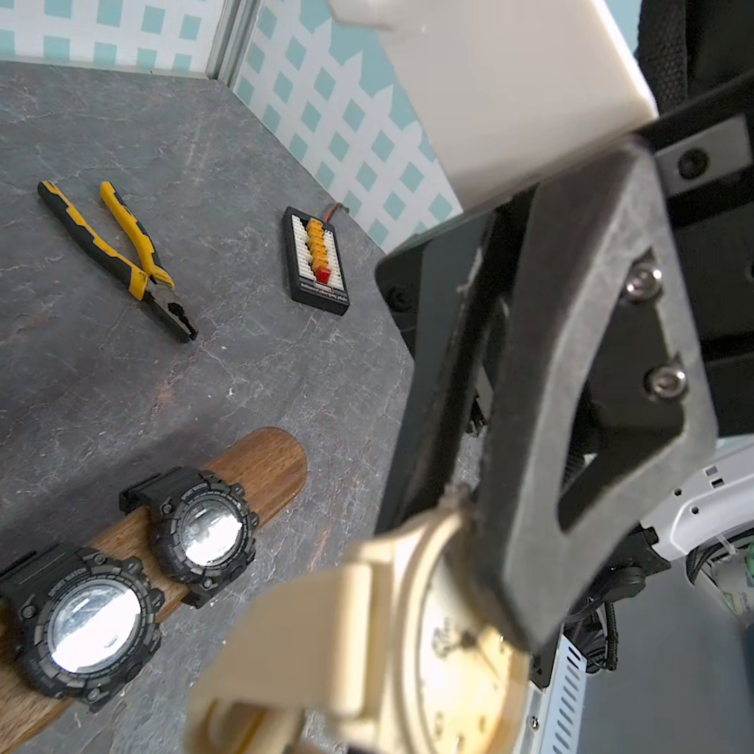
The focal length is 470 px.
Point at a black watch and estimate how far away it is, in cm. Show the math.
Pixel: (203, 541)
Opposite edges: (165, 473), (236, 579)
Span in the image = √((236 - 165)² + (579 - 473)²) = 128 px
Actual span ≈ 6.5 cm
Distance = focal length · actual span / span in the image = 470 · 6.5 / 128 = 23.9 cm
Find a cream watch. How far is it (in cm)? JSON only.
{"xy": [366, 644], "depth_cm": 5.4}
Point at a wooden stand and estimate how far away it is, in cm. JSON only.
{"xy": [263, 463], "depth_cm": 29.9}
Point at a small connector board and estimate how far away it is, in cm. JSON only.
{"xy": [310, 238], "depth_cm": 58.3}
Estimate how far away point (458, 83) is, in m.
0.101
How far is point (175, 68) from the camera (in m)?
0.680
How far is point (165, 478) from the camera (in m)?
0.253
